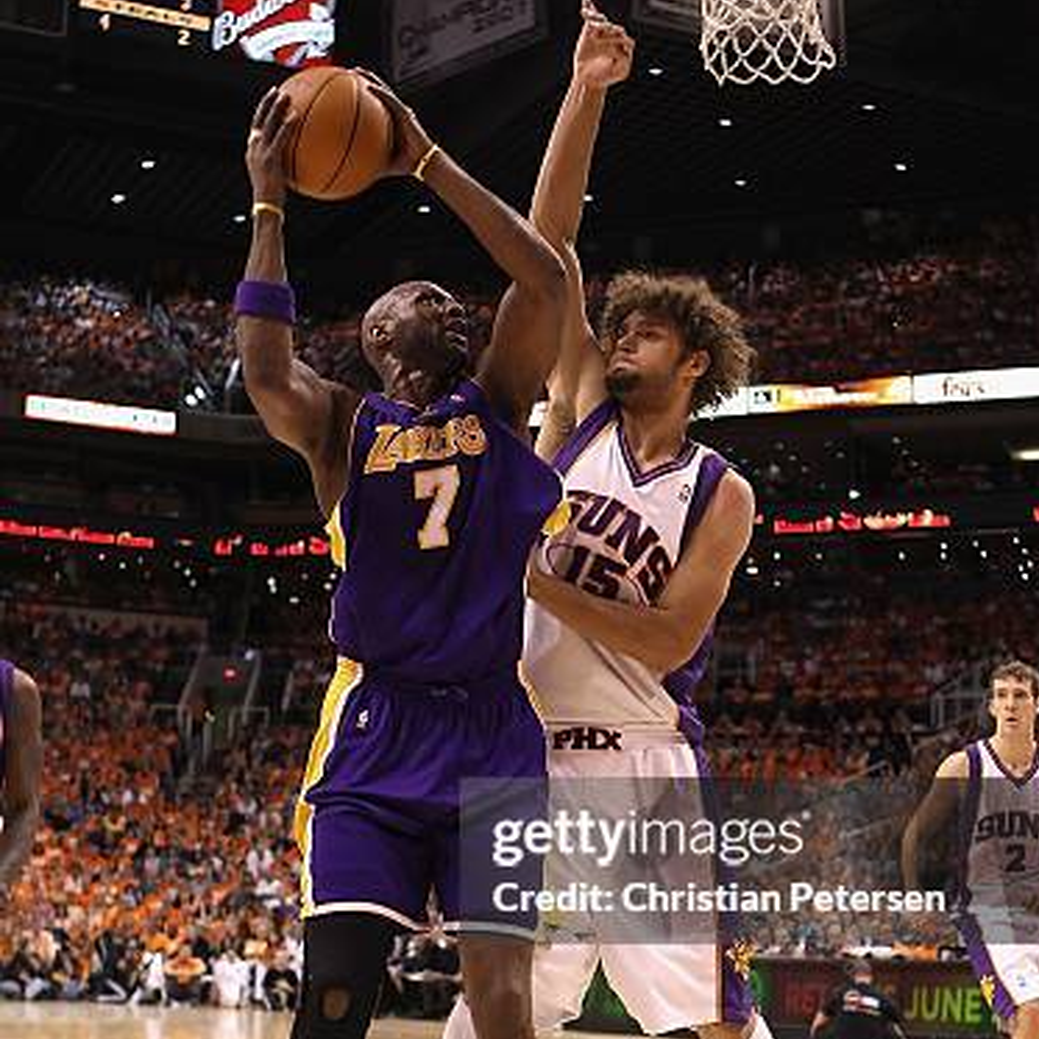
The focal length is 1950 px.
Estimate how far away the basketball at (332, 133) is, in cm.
376.4
